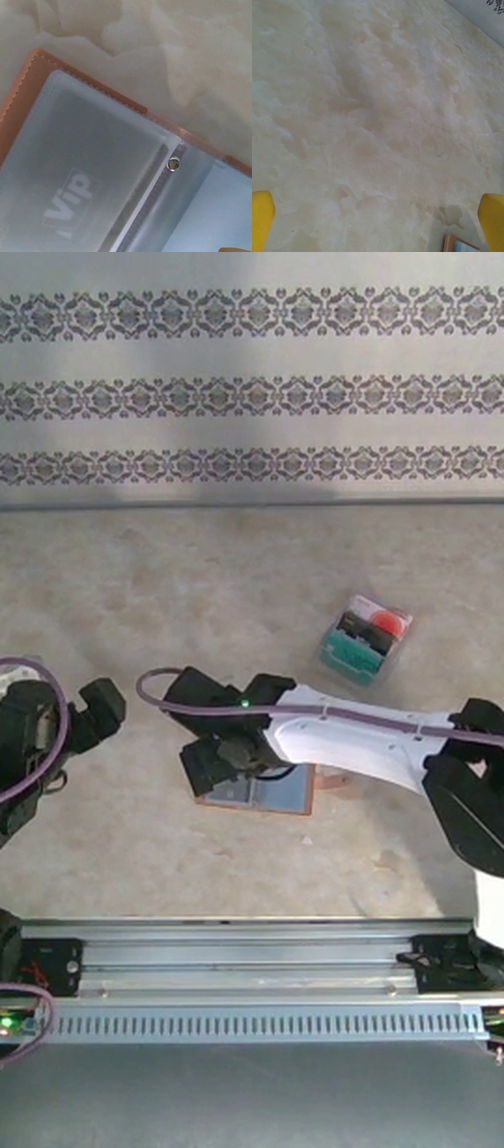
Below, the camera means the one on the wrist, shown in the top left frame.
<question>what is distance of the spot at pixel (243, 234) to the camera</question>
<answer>I'd say 14.8cm.</answer>
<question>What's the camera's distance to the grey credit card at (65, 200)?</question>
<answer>Its depth is about 12.6cm.</answer>
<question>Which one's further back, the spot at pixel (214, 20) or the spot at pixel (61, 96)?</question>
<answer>The spot at pixel (214, 20) is deeper.</answer>
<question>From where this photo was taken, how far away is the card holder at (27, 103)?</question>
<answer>Depth: 13.0cm.</answer>
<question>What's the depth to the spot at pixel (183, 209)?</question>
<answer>About 13.9cm.</answer>
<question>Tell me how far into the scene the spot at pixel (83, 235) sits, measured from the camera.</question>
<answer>12.9cm.</answer>
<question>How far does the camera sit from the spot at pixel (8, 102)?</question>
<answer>The camera is 12.9cm from the spot at pixel (8, 102).</answer>
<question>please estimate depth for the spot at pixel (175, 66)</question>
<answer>I'd estimate 14.4cm.</answer>
